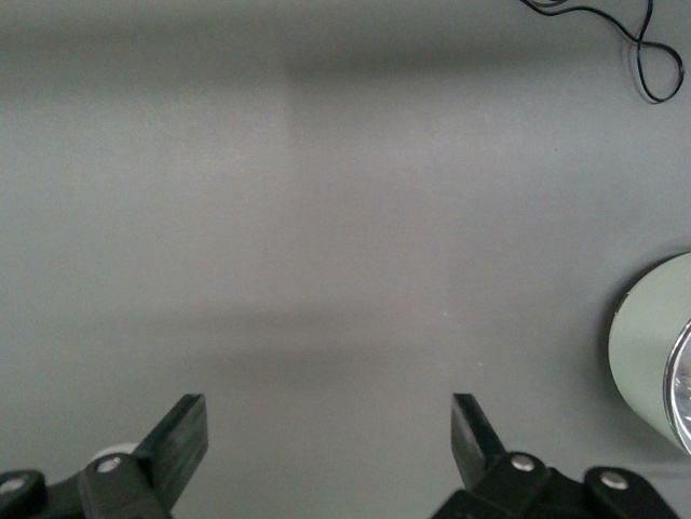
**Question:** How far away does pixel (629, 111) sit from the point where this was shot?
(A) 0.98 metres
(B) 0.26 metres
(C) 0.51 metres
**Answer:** C

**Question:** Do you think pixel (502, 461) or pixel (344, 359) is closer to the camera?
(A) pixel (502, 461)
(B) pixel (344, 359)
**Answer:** A

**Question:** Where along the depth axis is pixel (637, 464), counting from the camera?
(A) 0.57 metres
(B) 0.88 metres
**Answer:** A

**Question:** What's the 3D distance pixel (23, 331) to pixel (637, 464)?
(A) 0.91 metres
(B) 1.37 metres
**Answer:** A

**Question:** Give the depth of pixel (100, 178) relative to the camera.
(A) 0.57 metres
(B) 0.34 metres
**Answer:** A

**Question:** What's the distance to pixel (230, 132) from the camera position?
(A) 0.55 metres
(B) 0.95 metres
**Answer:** A

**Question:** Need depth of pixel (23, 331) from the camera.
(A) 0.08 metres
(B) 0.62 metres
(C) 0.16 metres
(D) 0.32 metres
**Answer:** B

